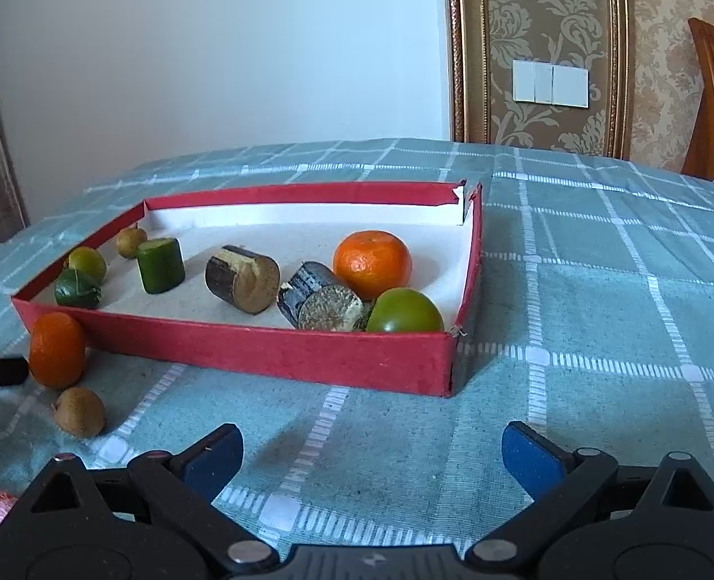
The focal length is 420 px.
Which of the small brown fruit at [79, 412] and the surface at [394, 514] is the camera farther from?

the small brown fruit at [79, 412]

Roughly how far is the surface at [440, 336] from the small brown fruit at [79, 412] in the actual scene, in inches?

~6.5 inches

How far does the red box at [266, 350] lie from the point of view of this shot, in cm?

~18.0 centimeters

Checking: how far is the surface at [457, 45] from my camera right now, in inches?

~27.3 inches

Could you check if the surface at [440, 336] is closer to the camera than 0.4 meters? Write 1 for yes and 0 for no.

1

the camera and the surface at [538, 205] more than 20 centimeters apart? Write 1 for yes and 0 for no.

1

